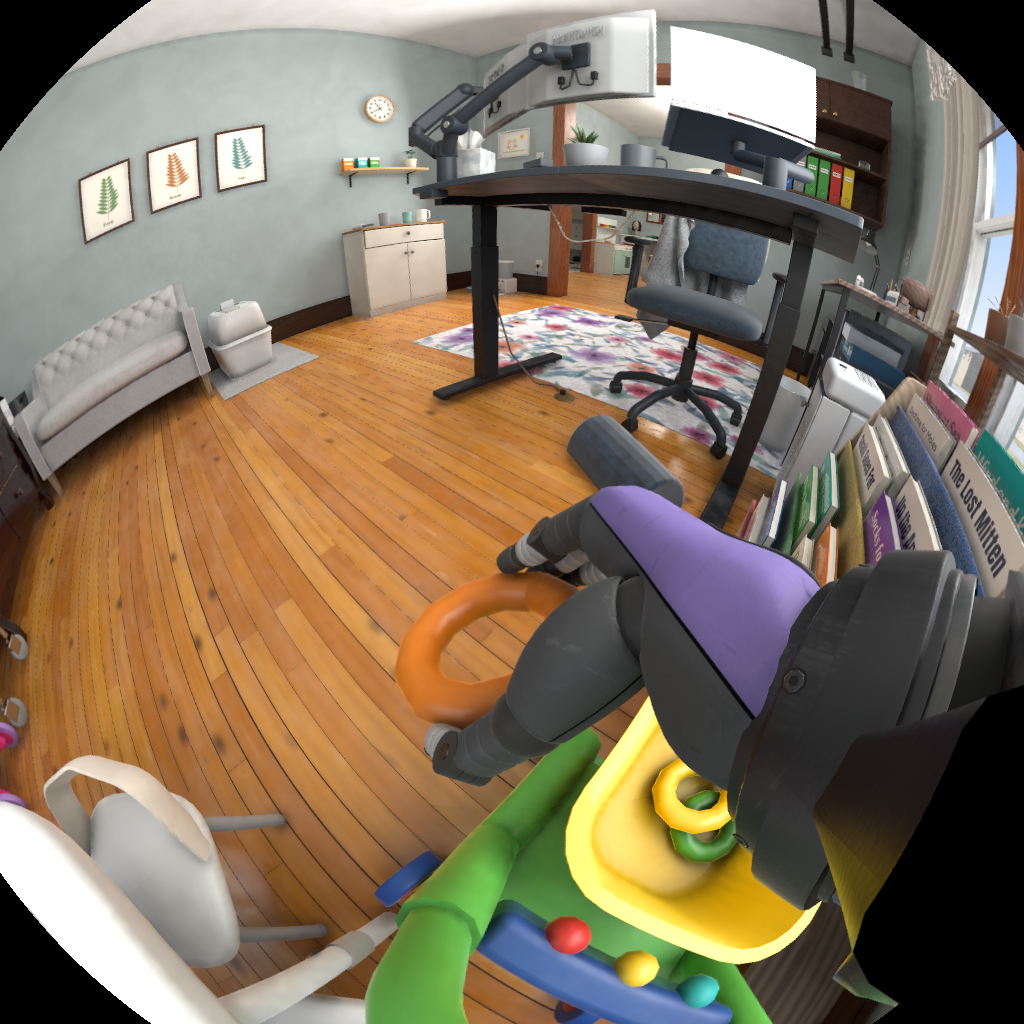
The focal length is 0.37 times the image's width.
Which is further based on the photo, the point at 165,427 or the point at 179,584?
the point at 165,427

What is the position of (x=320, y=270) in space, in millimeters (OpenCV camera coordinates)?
(-1590, -2005, 2405)

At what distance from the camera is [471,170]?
78.7 centimetres

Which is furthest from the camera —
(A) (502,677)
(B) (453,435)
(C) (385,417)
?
(C) (385,417)

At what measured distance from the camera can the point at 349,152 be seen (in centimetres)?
189.0

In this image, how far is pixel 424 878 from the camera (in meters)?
0.317

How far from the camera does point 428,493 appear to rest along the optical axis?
40.56 inches

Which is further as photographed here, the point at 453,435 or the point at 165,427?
the point at 165,427

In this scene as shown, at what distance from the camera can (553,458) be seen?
3.810ft

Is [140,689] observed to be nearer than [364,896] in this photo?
No

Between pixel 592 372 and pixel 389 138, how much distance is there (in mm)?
3009

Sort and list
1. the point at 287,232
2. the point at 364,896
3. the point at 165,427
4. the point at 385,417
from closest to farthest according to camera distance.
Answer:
1. the point at 364,896
2. the point at 385,417
3. the point at 165,427
4. the point at 287,232

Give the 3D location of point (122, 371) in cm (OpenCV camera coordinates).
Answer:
(-206.7, -74.6, 112.7)

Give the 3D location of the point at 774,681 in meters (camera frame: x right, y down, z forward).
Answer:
(0.039, 0.025, 0.043)

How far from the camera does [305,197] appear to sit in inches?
75.25

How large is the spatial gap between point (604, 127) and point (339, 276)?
5.002 metres

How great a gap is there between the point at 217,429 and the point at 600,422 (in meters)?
1.686

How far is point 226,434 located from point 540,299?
2.866 m

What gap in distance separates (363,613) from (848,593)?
81.5 cm

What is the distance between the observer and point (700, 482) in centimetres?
109.1

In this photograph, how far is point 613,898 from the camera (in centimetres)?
12.3

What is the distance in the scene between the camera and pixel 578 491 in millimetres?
1044

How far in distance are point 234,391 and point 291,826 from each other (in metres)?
2.174
